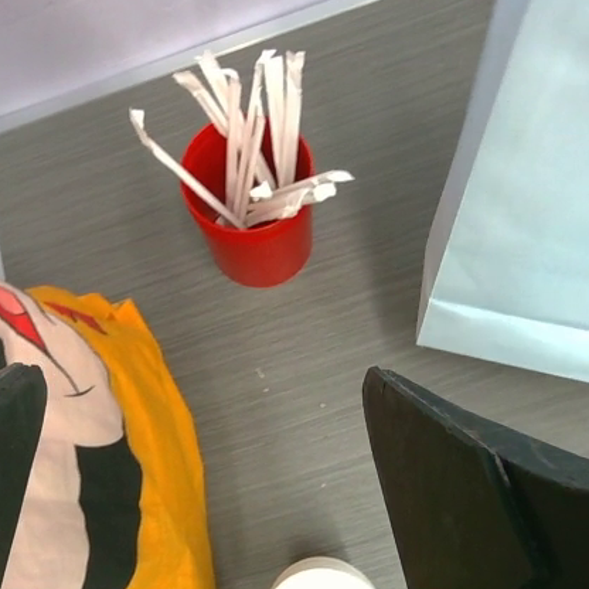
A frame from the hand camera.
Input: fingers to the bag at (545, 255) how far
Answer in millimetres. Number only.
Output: 272
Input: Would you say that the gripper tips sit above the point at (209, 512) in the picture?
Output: yes
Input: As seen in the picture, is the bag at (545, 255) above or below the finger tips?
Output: above
